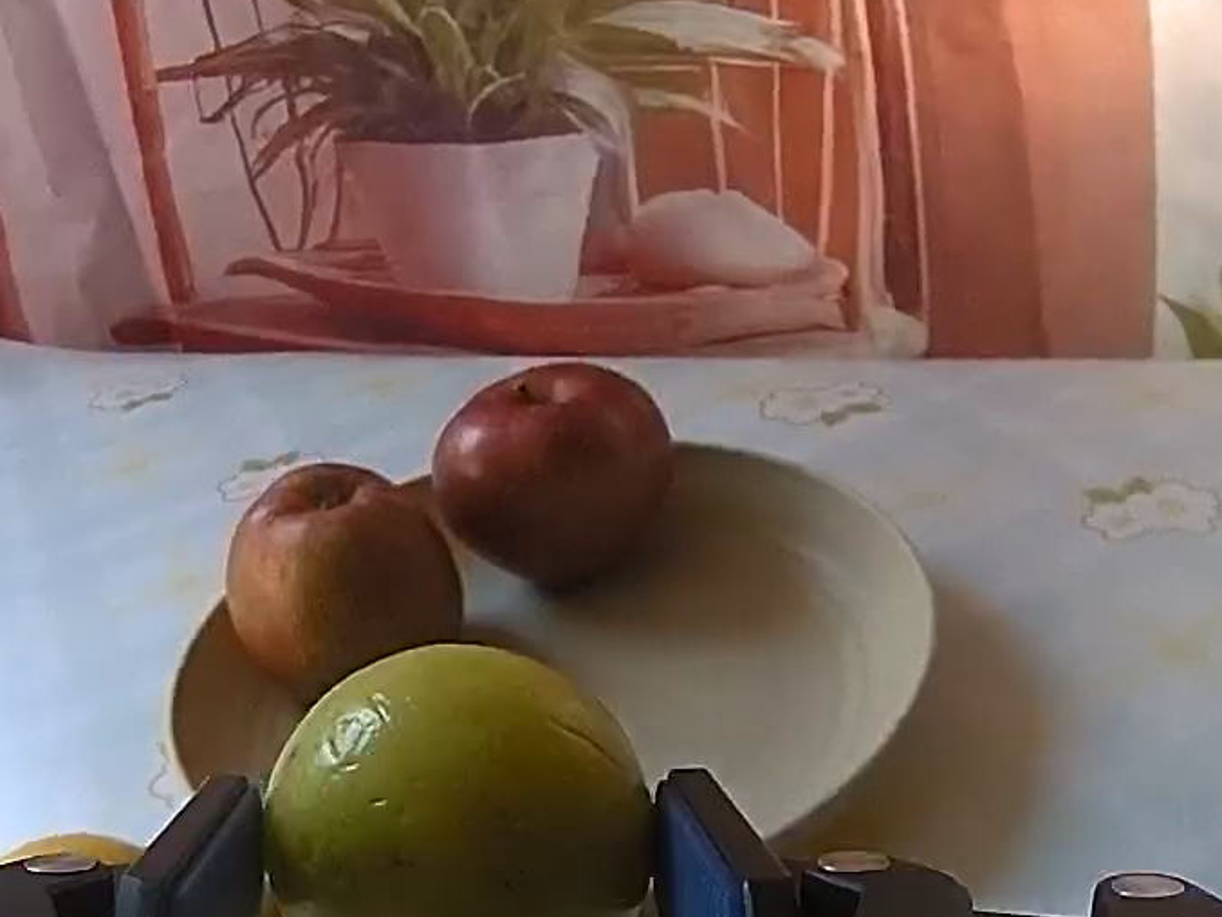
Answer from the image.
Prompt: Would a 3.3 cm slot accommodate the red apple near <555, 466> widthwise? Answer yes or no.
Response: No

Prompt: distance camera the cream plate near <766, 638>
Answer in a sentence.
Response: I'd estimate 34.7 cm.

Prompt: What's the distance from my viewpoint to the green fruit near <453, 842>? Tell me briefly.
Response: 13.0 cm.

